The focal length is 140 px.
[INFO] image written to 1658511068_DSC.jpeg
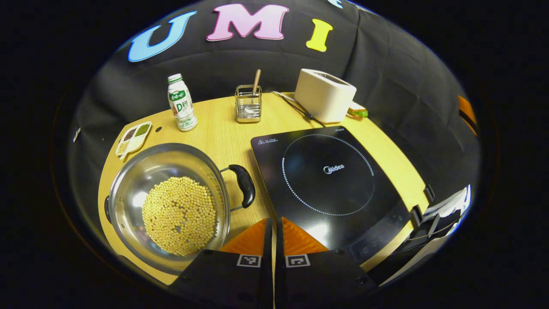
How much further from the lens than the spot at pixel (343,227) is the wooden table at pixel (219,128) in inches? Roughly 8.5 inches farther from the camera.
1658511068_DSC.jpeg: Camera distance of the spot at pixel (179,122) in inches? Approximately 13.0 inches.
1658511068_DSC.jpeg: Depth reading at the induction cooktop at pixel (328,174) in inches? 9.3 inches from the camera.
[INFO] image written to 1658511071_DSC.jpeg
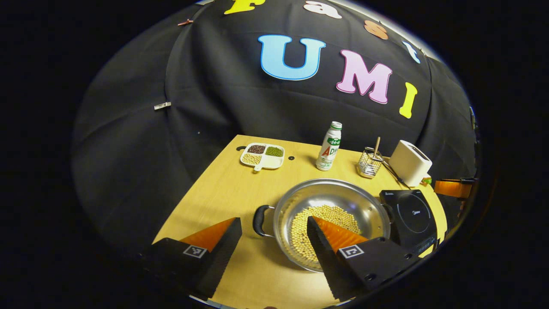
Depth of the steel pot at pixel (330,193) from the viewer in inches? About 13.7 inches.
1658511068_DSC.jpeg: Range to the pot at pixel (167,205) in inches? 7.7 inches.
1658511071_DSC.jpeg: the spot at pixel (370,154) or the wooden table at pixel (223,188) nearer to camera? The wooden table at pixel (223,188) is closest.
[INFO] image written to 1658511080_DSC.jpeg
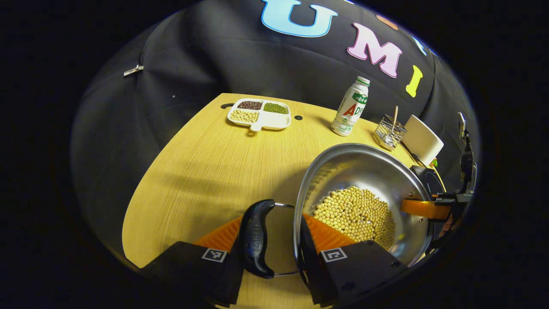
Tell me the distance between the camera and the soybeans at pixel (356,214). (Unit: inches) The camera is 6.8 inches from the soybeans at pixel (356,214).
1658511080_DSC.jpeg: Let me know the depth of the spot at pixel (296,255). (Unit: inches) 2.9 inches from the camera.
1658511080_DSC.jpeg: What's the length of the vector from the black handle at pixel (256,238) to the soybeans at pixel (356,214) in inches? Looks like 6.7 inches.
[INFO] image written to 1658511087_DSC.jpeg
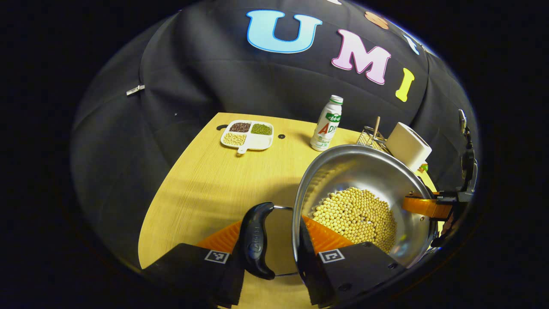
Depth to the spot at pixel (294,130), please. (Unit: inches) About 20.8 inches.
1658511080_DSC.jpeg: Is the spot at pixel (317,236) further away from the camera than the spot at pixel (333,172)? No.
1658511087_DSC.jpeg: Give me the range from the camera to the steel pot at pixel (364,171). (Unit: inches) It's about 8.3 inches away.
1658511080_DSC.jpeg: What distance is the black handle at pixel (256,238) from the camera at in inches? About 3.4 inches.
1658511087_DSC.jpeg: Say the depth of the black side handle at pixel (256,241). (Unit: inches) Its depth is about 3.3 inches.
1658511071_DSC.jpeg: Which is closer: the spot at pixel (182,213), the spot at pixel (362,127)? I'd say the spot at pixel (182,213).
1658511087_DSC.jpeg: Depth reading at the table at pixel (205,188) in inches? The depth is 10.7 inches.
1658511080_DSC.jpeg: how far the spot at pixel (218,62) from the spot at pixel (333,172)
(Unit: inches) Close to 22.1 inches.
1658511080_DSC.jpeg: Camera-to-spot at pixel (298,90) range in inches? It's roughly 20.7 inches from the lens.
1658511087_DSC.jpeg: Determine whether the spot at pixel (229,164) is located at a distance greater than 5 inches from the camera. Yes.
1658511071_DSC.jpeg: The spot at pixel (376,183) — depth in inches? Close to 17.2 inches.
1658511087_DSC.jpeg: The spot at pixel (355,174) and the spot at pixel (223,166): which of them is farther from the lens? That's the spot at pixel (223,166).
